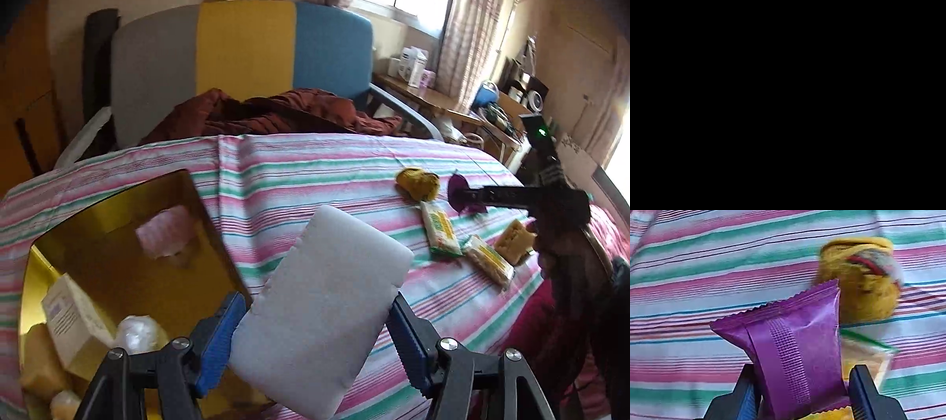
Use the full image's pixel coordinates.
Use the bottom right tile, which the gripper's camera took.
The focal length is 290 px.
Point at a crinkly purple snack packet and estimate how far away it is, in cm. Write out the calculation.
Location: (792, 348)
Edges: (773, 301), (812, 413)
Size in pixels = sqrt((812 - 773)**2 + (413 - 301)**2) = 119 px
True size ~ 4.8 cm
Distance = focal length * true size / size in pixels = 290 * 4.8 / 119 = 11.7 cm
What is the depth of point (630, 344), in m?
0.249
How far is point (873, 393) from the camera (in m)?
0.096
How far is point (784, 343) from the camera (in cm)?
10.8
